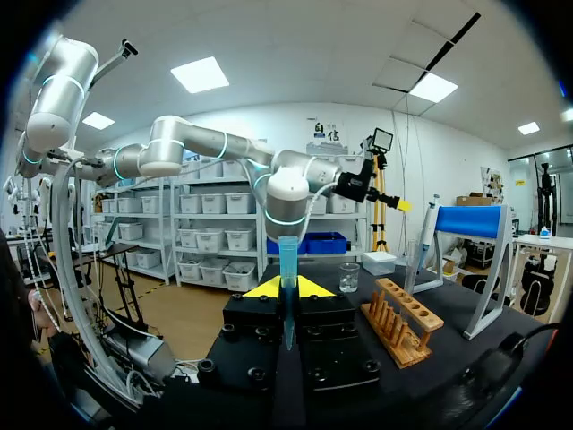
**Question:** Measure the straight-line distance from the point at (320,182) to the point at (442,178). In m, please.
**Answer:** 3.28 meters

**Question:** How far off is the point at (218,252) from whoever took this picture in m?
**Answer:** 1.95 meters

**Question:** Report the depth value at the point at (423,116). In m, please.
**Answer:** 2.42 meters

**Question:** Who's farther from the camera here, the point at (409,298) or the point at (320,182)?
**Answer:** the point at (320,182)

